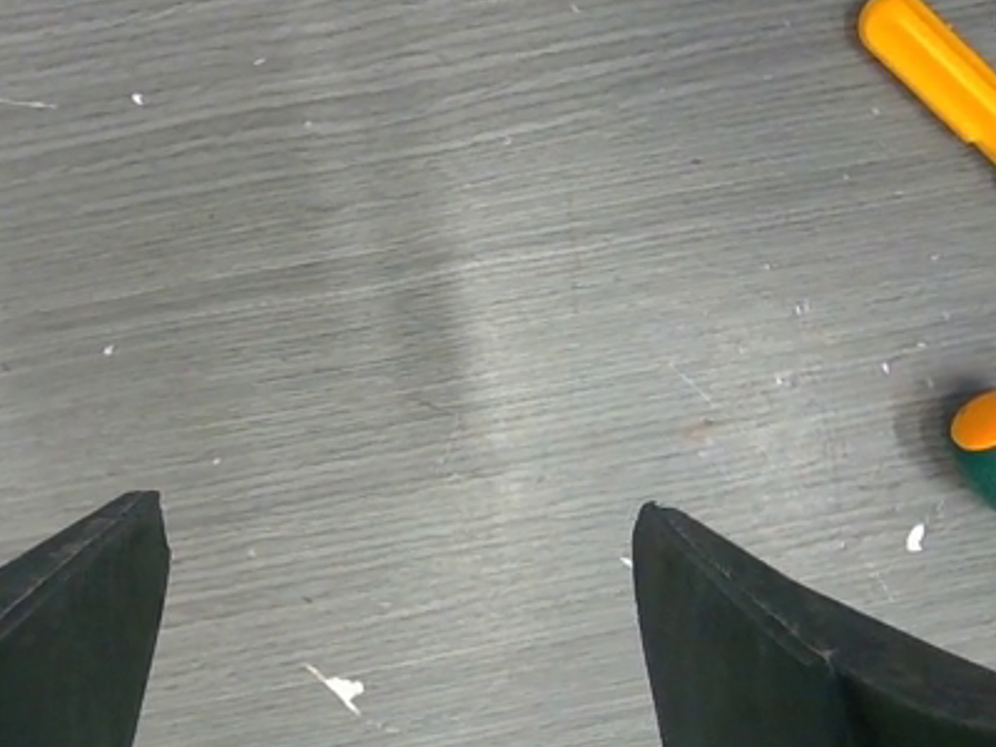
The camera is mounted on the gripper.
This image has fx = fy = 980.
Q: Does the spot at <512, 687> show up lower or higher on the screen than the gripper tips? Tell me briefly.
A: In the 2D image, the spot at <512, 687> appears lower than the gripper tips.
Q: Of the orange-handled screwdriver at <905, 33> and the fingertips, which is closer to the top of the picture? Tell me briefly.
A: The orange-handled screwdriver at <905, 33> is closer to the top edge than the fingertips.
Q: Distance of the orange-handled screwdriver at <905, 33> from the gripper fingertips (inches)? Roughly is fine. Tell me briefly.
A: The gap from the gripper tips to the orange-handled screwdriver at <905, 33> is around 9 inches.
